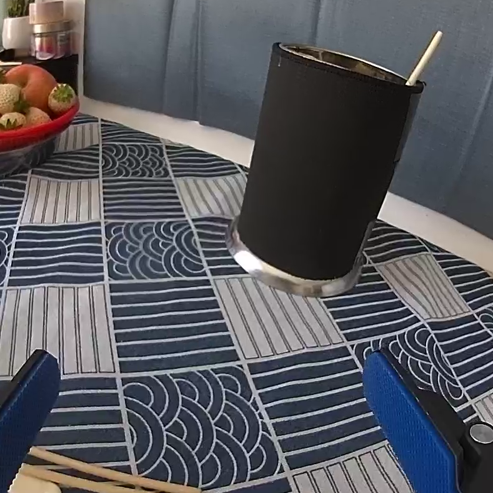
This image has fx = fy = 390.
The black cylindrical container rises 15.6 cm from the work surface.
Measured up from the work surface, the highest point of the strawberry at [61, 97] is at 8.0 cm.
